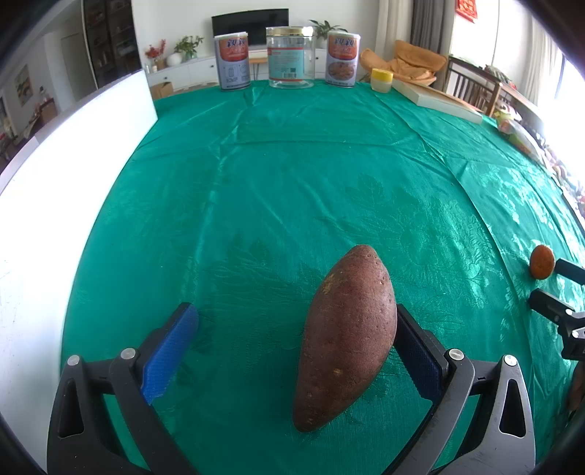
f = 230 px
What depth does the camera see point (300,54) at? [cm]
29.2 centimeters
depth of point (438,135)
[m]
0.253 meters
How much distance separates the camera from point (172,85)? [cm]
196.3 centimeters
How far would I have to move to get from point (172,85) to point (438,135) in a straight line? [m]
2.920 meters
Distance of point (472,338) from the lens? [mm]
96 millimeters
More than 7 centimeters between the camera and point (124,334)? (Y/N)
Y
